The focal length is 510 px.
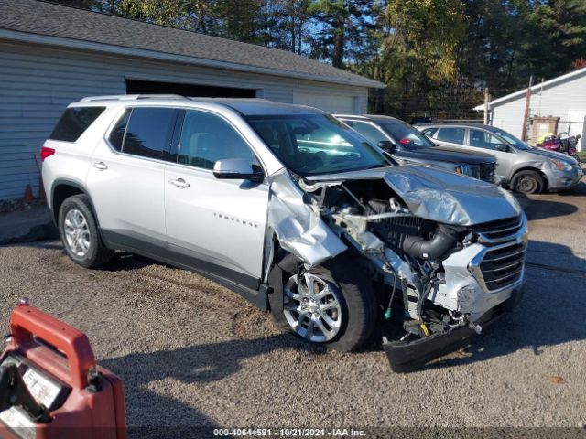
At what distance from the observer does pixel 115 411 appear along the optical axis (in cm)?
222

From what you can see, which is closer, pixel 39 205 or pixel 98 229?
pixel 98 229

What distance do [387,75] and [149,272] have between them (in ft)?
102

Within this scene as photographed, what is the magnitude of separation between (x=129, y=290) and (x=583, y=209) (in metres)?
8.70

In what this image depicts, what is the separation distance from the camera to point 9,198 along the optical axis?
9758 mm

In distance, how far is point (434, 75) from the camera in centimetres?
3438

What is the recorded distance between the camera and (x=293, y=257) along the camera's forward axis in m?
3.85

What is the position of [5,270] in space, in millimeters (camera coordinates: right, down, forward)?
(-3267, 577, 5754)

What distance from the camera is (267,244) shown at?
3.96 meters

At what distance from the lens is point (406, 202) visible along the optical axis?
3660 millimetres

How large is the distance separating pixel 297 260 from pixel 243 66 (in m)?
11.2

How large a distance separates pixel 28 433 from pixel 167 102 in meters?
3.55

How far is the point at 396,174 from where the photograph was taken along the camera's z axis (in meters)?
3.90

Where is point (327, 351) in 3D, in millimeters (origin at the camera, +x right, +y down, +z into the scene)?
(266, 1024, 3924)

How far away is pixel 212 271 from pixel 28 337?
201cm

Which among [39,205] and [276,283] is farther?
[39,205]

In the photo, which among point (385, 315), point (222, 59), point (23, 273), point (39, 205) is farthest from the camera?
point (222, 59)

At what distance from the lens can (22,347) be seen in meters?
2.46

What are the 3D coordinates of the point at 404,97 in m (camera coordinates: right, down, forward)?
(7.22, -7.93, 32.91)

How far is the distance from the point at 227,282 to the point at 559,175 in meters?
9.59

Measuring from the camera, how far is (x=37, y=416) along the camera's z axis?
2.02 meters

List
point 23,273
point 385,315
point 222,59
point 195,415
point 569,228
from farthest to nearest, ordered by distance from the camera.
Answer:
1. point 222,59
2. point 569,228
3. point 23,273
4. point 385,315
5. point 195,415

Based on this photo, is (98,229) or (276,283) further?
(98,229)
